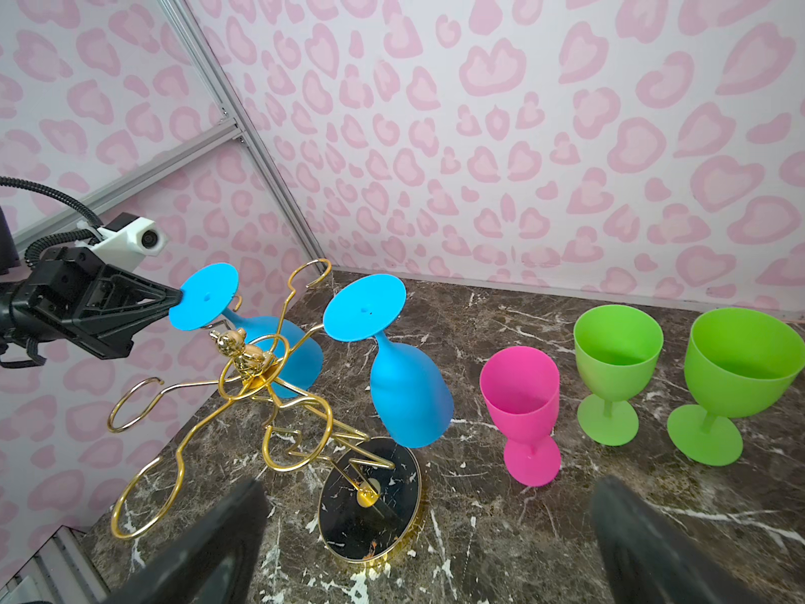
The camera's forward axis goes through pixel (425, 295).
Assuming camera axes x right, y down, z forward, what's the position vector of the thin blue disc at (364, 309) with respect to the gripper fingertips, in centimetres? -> (-5.4, -4.6, 20.2)
